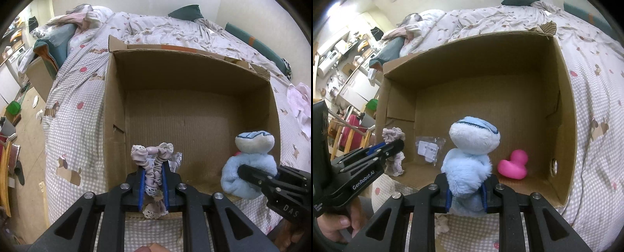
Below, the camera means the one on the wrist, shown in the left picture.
Tell me the distance from the camera to the point at (166, 173). A rough figure will do. Spell it out. four inches
Say whether the gathered lilac scrunchie at pixel (156, 170) is located less than 9 inches from the camera that shot this. yes
distance from camera to the checked bedspread at pixel (77, 93)? A rough figure will do. Spell it out. eleven inches
In this picture, how far from the camera is the plush toy at pixel (241, 186)? A rough figure will do. Spell it out. four inches
I want to know how far the cardboard box at pixel (194, 77) is from the camera. A rough figure will do. Spell it out. seven inches
Does the camera see the point at (109, 177) at a greater distance than the point at (176, 202)? yes
Of the point at (154, 69) and the point at (246, 188), which lies nearer to the camera? the point at (246, 188)
farther from camera: the point at (86, 107) than the point at (72, 158)? yes
